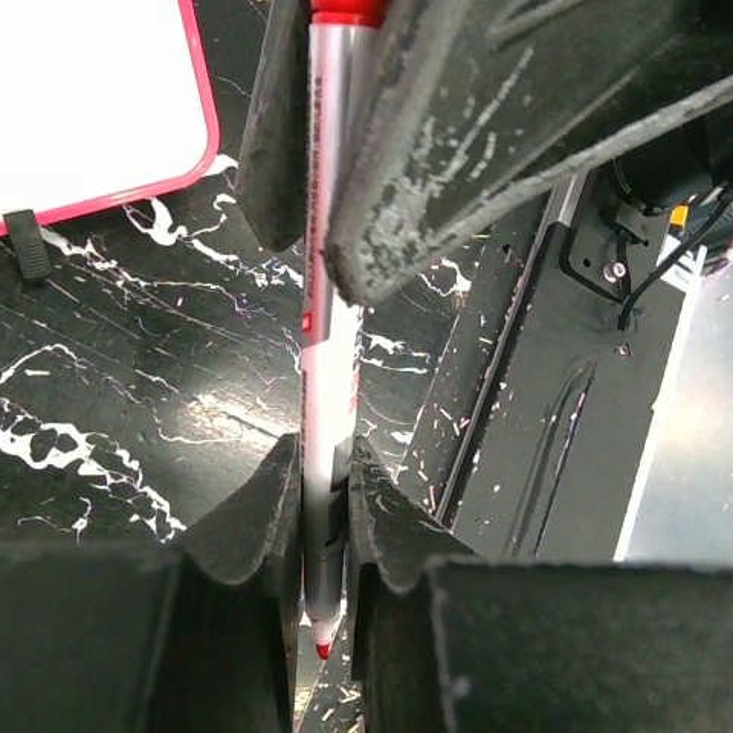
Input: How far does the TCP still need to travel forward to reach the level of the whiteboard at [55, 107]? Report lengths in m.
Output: 0.171 metres.
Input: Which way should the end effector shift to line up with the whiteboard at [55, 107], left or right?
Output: Left.
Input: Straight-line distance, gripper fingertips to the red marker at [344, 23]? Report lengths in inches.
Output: 3.8 inches.
